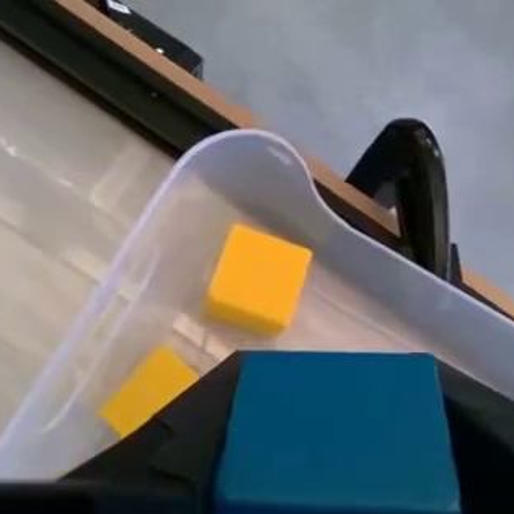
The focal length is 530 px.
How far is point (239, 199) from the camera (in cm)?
21.4
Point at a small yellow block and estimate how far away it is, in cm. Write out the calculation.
Location: (261, 270)
Opposite edges: (218, 268), (298, 295)
Apparent size = sqrt((298 - 218)^2 + (295 - 268)^2) = 84 px
Real size ≈ 2.9 cm
Distance from the camera = focal length * real size / apparent size = 530 * 2.9 / 84 = 18.3 cm
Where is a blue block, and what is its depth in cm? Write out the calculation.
Location: (336, 483)
Opposite edges: (219, 469), (454, 469)
Apparent size = 454 - 219 = 235 px
Real size ≈ 3.1 cm
Distance from the camera = focal length * real size / apparent size = 530 * 3.1 / 235 = 7.0 cm
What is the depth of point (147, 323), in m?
0.207
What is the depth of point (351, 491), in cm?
6.6
